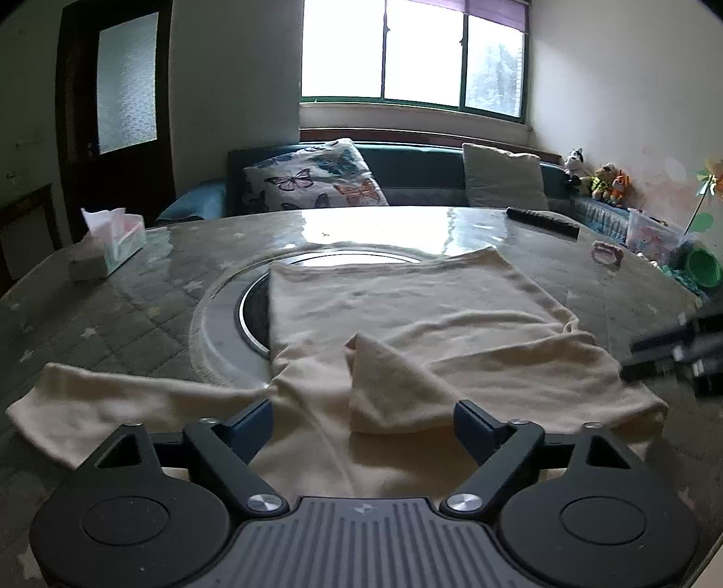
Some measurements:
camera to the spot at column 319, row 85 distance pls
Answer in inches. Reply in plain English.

The spot at column 319, row 85 has a depth from the camera of 92.3 in.

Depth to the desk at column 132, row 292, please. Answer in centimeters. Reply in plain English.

From the lens, the desk at column 132, row 292 is about 34.7 cm away.

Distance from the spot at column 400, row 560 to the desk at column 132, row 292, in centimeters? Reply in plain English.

Between the desk at column 132, row 292 and the spot at column 400, row 560, the distance is 41.8 cm.

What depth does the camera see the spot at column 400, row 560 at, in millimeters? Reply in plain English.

Along the camera's viewing axis, the spot at column 400, row 560 is 42 mm out.

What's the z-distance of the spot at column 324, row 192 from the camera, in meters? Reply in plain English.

The spot at column 324, row 192 has a depth from the camera of 1.557 m.

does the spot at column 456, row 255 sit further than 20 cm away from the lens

Yes

